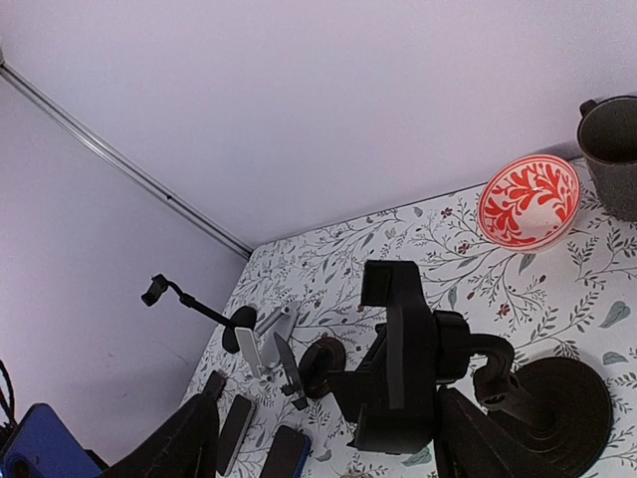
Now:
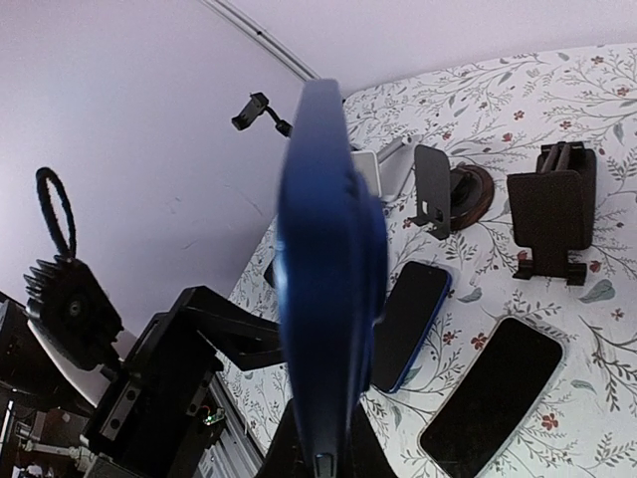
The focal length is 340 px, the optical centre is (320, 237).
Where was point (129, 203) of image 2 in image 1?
[69, 359]
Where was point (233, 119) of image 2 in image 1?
[142, 296]
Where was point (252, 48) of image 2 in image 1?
[164, 210]
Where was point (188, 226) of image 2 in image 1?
[122, 378]
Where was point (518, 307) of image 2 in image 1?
[356, 467]
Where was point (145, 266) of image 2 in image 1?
[89, 413]
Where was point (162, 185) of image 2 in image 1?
[96, 343]
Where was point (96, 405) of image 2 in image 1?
out of view
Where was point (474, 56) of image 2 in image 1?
[347, 214]
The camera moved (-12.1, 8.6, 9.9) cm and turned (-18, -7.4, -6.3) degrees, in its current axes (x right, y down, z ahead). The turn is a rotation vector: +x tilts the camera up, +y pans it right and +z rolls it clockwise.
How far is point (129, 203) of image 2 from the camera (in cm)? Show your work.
Match in image 1: (69, 359)
Lens distortion: too large to triangulate
Depth by eye ≈ 66.1 cm
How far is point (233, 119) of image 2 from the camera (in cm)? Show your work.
Match in image 1: (142, 296)
Lens distortion: too large to triangulate
Depth by eye ≈ 54.1 cm
